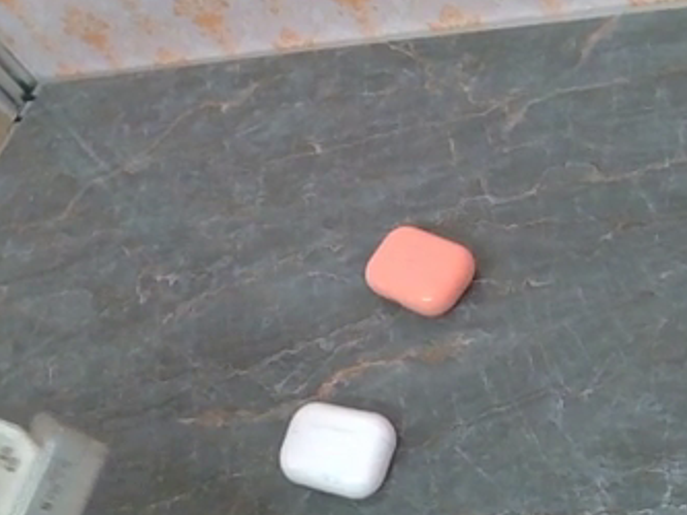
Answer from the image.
- Which is farther from the spot the photo was taken from, point (481, 472) or point (640, 17)?
- Point (640, 17)
- Depth reading at point (320, 50) in millimetres?
- ~639 millimetres
- depth from camera for point (293, 283)
[millimetres]
- ~508 millimetres
- Please report the distance between the lens and point (349, 36). [millimetres]
- ~655 millimetres
